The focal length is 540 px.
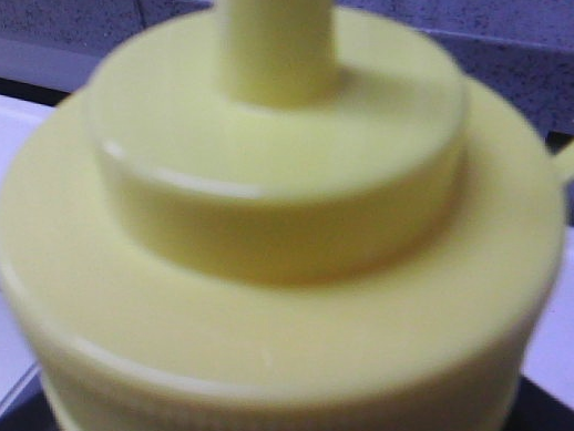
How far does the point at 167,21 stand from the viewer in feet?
0.99

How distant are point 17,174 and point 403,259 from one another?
0.05m

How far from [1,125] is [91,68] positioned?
80 millimetres

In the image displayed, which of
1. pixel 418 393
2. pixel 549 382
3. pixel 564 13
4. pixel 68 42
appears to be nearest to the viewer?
pixel 418 393

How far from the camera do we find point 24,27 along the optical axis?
355 millimetres

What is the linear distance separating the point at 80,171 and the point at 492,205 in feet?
0.15

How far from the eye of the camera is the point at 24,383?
0.20 meters

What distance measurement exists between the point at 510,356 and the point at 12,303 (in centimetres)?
5.0

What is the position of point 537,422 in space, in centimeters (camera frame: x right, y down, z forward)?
(3.1, 2.5, 6.8)

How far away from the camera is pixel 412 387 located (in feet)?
0.15

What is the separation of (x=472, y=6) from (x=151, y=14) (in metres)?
0.17

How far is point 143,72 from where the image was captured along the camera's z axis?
2.46 inches

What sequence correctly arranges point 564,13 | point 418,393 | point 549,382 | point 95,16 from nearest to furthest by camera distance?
point 418,393
point 549,382
point 564,13
point 95,16

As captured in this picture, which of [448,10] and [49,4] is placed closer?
[448,10]

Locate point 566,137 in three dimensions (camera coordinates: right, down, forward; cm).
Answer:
(13.1, -3.6, 25.7)

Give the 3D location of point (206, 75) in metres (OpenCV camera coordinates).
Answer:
(-0.009, -0.016, 0.061)

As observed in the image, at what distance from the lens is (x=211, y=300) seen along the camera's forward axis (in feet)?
0.17

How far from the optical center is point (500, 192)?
6.1 centimetres

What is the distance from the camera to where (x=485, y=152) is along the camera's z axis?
66 millimetres

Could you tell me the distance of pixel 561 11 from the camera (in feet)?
0.83

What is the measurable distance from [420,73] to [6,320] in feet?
0.68

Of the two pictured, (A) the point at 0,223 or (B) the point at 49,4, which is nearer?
(A) the point at 0,223
